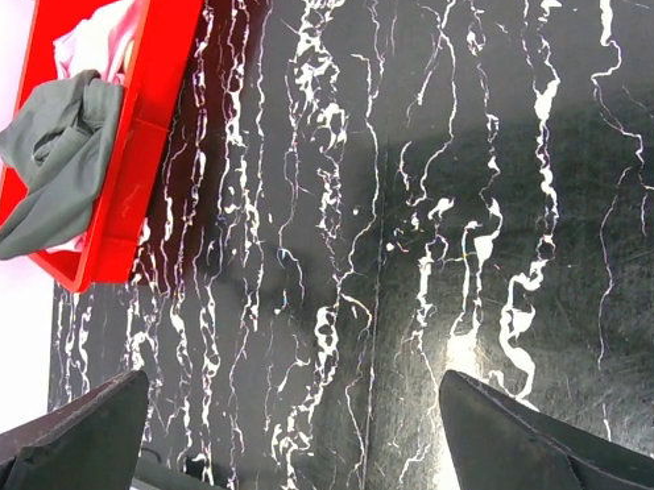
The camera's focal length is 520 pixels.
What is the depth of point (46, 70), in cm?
72.8
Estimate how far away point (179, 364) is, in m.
0.609
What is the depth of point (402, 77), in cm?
43.5
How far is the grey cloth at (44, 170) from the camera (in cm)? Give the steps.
Physical size: about 20.8 cm
Endpoints: (24, 253), (68, 80)
Apparent size = sqrt((68 - 24)^2 + (253 - 80)^2) = 179 px
Distance from the camera = focal length * physical size / apparent size = 520 * 20.8 / 179 = 60.4 cm
